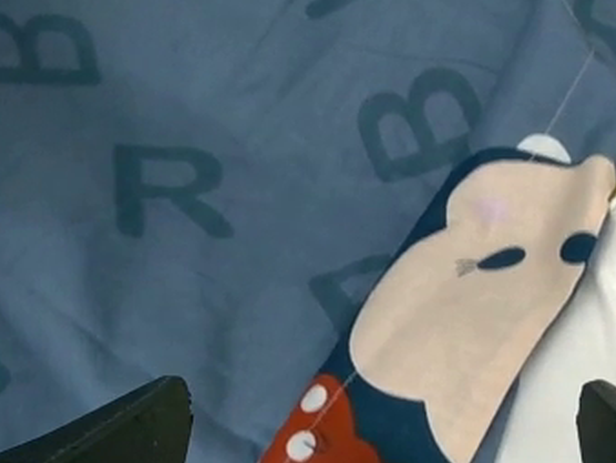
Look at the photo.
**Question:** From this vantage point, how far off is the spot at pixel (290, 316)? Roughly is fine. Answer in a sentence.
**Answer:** The camera sees the spot at pixel (290, 316) at a depth of 12 in.

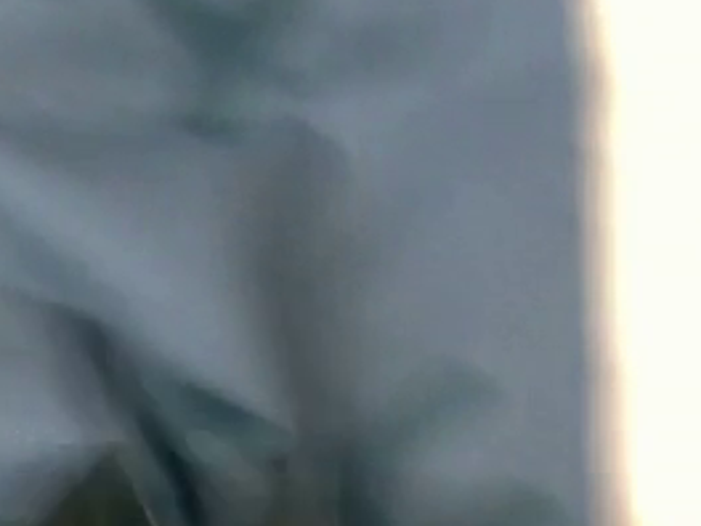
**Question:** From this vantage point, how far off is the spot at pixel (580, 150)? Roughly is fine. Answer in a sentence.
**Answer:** The camera sees the spot at pixel (580, 150) at a depth of 9 in.

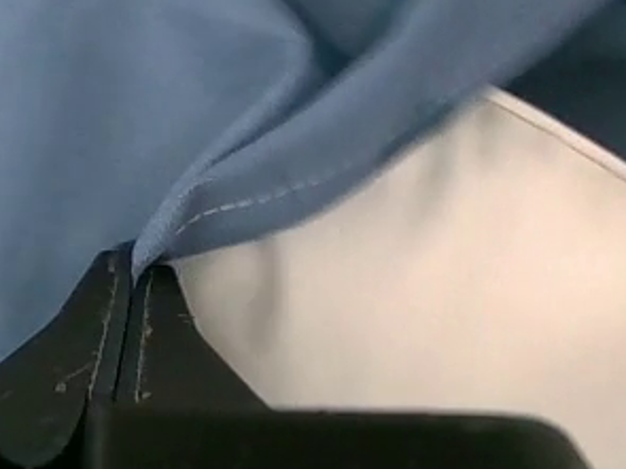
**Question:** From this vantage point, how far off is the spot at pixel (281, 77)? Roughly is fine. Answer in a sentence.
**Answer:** The camera sees the spot at pixel (281, 77) at a depth of 6 in.

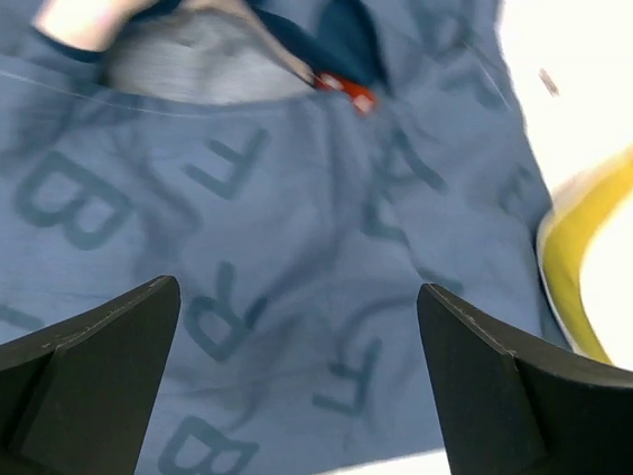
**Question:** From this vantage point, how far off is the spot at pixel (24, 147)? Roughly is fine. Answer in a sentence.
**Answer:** The camera sees the spot at pixel (24, 147) at a depth of 10 in.

